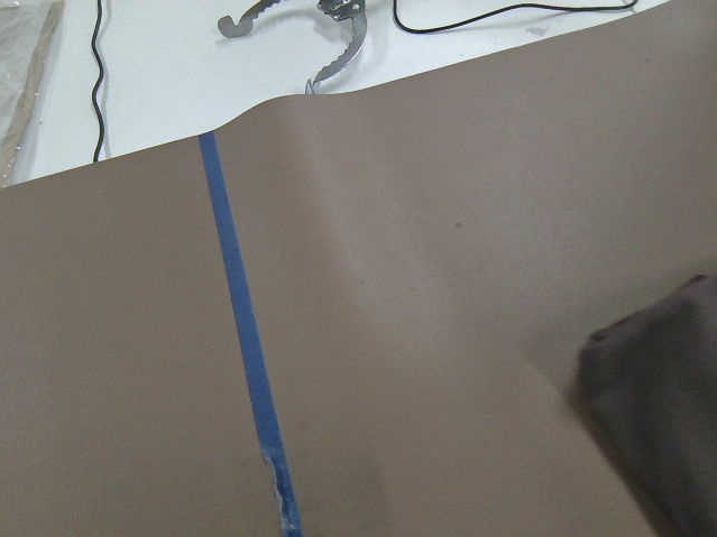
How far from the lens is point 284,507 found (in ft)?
0.72

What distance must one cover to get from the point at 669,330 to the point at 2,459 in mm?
316

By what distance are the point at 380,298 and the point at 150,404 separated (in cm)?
12.1

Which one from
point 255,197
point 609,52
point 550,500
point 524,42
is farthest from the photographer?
point 524,42

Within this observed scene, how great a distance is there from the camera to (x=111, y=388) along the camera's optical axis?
0.25m

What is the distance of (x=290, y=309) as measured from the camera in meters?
0.26

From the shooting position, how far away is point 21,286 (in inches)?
11.15

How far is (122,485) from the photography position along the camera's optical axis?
23.0 cm

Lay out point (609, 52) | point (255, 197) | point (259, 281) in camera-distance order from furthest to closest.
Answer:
point (609, 52)
point (255, 197)
point (259, 281)

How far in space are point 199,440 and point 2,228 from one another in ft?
0.60

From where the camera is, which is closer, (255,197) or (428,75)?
(255,197)

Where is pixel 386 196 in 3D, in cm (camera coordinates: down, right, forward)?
(-4.0, 1.6, 29.4)

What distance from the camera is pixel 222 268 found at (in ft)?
0.92

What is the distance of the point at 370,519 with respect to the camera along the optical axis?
21.6cm

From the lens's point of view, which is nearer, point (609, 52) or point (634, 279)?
point (634, 279)

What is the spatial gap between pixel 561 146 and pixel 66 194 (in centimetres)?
29.3

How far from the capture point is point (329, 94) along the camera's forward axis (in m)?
0.33

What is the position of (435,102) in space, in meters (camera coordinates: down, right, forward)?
(-0.103, 0.048, 0.325)

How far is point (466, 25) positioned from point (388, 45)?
8.0cm

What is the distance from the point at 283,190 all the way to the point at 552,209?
15.0 cm

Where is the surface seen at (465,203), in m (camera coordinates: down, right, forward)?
(-0.036, 0.059, 0.288)

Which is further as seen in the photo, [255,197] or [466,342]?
[255,197]

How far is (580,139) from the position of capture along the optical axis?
303mm
